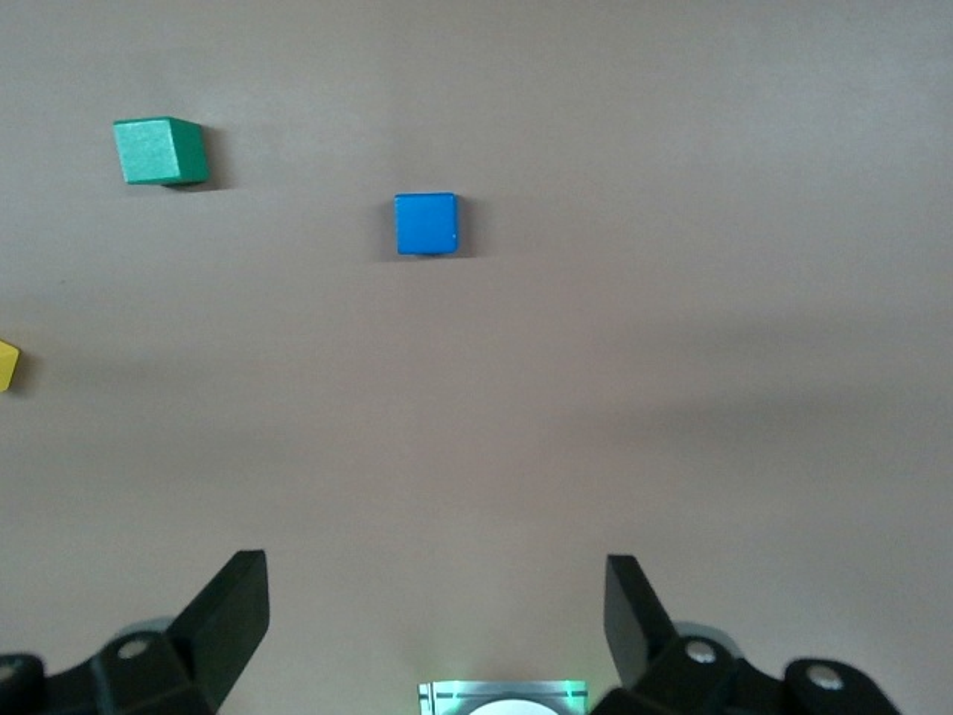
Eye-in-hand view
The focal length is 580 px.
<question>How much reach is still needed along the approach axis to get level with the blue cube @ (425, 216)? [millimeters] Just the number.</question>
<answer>343</answer>
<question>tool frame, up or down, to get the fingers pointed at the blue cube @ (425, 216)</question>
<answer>up</answer>
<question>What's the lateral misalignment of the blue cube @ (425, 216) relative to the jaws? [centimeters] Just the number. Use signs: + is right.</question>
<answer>-3.3</answer>
